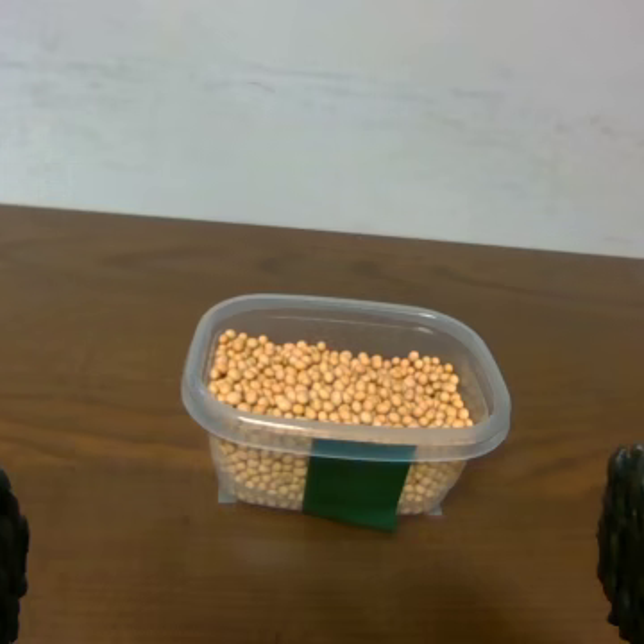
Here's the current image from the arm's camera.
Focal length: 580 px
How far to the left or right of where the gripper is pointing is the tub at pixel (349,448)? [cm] 2.2 cm to the right
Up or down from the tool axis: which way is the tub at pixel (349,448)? Down
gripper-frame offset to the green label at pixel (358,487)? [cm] 2.8 cm to the right; 11.8 cm down; 14.8 cm forward
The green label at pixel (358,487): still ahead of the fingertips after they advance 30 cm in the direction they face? No
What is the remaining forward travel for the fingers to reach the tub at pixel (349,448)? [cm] 13.6 cm
